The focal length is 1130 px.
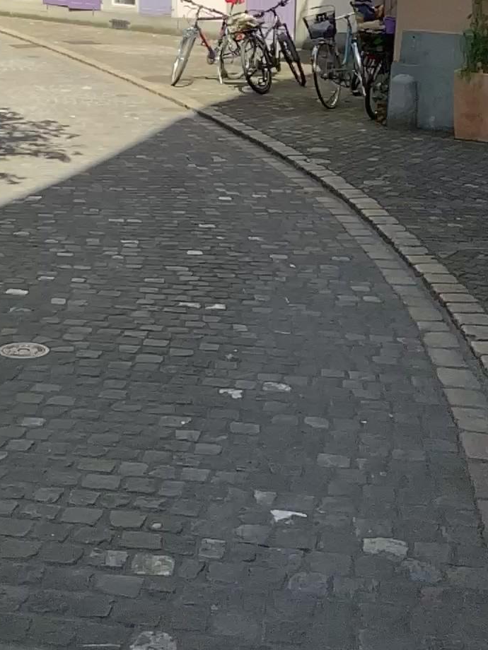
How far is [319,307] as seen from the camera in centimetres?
501

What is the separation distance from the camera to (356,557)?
2762 millimetres

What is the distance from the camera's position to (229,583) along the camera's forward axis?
2.61 meters

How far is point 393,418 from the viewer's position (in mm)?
3709

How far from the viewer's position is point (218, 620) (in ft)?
8.06

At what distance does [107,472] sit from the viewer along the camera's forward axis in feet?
10.4

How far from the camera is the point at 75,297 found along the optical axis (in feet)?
16.3

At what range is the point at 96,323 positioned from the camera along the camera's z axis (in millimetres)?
4583

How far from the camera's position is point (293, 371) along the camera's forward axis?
4.14m
